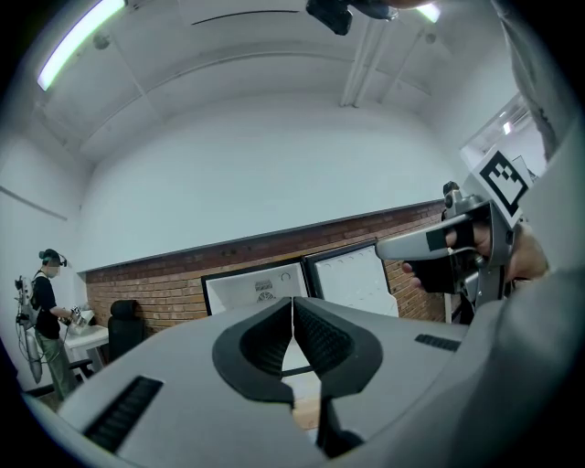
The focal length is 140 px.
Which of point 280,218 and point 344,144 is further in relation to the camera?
point 344,144

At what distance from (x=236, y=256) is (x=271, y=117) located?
1.269 metres

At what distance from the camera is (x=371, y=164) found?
101.9 centimetres

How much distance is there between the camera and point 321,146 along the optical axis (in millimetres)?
1014

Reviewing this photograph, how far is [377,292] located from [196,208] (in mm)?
1128

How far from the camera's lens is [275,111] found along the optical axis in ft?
3.593

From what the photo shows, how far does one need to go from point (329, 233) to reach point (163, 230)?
119.8 cm

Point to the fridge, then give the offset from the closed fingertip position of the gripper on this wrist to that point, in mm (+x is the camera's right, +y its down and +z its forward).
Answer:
(258,287), offset (-177, 229, 549)

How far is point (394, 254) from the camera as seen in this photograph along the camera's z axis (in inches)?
4.89

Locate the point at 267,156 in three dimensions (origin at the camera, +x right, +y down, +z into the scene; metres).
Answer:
(-0.181, -0.561, 0.948)

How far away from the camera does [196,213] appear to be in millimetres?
810

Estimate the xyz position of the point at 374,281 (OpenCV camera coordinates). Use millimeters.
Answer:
(353, 211, 520)

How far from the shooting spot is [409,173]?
1.050 meters

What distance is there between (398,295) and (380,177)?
99.1 cm

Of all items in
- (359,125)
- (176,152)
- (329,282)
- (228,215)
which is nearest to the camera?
(329,282)

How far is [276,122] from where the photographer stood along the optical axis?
1.051m

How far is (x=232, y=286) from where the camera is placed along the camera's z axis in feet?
2.134

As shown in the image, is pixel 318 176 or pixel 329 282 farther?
pixel 318 176
